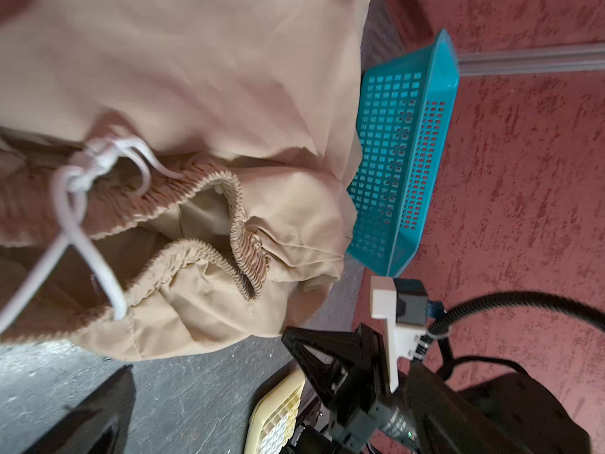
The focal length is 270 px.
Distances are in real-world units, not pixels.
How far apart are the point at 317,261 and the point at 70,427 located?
0.237 metres

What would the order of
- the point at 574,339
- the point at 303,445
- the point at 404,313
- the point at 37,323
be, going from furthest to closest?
the point at 574,339 → the point at 303,445 → the point at 404,313 → the point at 37,323

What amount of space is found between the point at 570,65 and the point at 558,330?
0.486 meters

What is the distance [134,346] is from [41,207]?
11.6 centimetres

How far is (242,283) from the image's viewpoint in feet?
0.679

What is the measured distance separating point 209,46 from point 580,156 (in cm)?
72.6

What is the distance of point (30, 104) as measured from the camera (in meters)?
0.092

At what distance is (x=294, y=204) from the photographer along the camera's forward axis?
259mm

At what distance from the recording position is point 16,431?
14.8cm

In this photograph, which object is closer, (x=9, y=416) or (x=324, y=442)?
(x=9, y=416)

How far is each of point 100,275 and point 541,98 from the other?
807 millimetres

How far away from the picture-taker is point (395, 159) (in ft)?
1.377

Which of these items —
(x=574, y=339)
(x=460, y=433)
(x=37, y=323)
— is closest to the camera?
(x=460, y=433)

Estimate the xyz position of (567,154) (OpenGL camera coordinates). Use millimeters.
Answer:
(514, 135, -603)

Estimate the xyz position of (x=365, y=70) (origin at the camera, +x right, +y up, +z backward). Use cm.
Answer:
(9.7, 23.5, -45.2)

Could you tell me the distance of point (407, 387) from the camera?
0.331 ft

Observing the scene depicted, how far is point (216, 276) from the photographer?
23.1 centimetres

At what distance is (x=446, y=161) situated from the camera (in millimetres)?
702

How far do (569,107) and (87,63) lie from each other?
79.7 centimetres

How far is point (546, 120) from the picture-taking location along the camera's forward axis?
61.5 cm

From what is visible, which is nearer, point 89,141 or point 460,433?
point 460,433

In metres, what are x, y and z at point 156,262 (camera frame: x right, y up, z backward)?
(-0.091, -0.021, -0.161)

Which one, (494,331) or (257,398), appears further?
(494,331)
